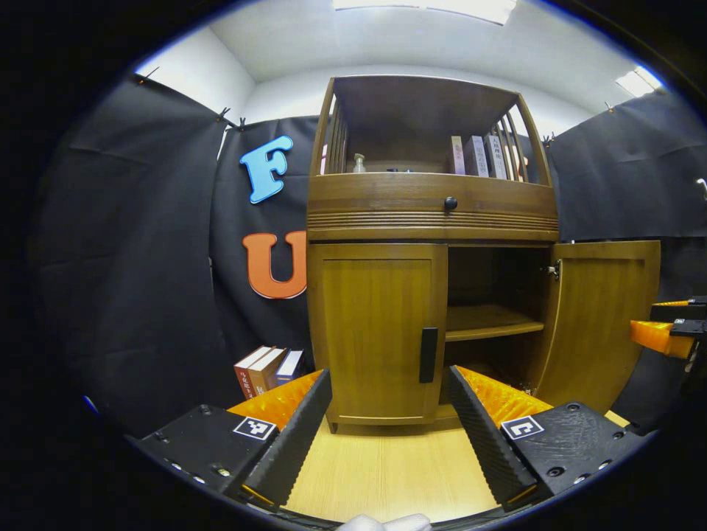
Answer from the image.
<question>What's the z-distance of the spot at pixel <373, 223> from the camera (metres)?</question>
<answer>0.433</answer>
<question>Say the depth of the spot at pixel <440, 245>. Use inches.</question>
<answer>16.6</answer>
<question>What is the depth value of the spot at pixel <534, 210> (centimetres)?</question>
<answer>38.9</answer>
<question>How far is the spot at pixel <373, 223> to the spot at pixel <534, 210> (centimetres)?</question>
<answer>35.7</answer>
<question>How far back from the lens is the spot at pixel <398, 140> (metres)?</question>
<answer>0.767</answer>
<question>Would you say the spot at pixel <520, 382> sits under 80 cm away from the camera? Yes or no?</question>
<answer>Yes.</answer>
